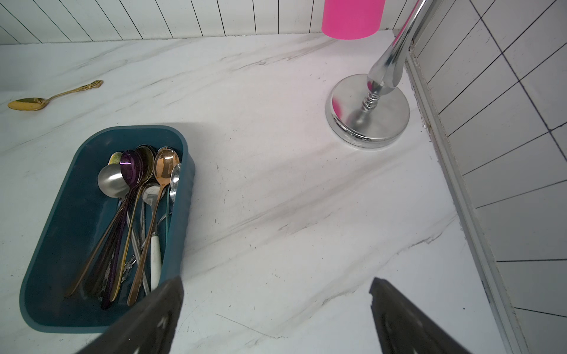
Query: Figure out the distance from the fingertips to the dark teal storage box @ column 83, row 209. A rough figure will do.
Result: 35 centimeters
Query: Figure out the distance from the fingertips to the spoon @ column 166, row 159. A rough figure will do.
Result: 30 centimeters
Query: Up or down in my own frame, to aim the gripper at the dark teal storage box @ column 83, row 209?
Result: down
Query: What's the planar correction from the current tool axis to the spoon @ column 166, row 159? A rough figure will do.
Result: left by 18 centimeters, down by 3 centimeters
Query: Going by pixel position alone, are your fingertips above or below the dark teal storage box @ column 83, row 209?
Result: below
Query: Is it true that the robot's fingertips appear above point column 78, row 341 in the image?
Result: yes
